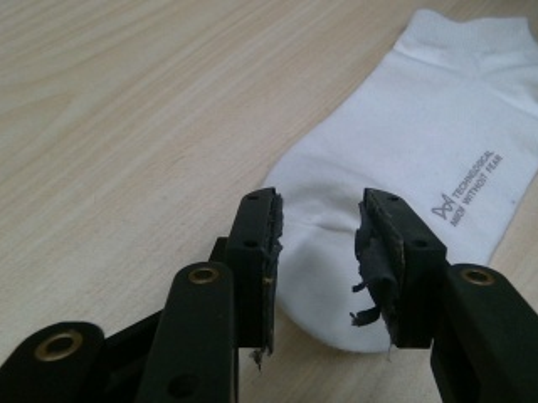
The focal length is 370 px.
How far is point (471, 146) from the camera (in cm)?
15.4
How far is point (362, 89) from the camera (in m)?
0.162
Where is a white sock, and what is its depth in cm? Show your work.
Position in the image: (446, 130)
Edge pixels: (348, 99), (500, 239)
Size in pixels = sqrt((500 - 348)^2 + (239 - 99)^2) = 207 px
Physical size: about 8.3 cm
Distance from the camera = focal length * physical size / size in pixels = 370 * 8.3 / 207 = 14.8 cm
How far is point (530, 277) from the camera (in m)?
0.129
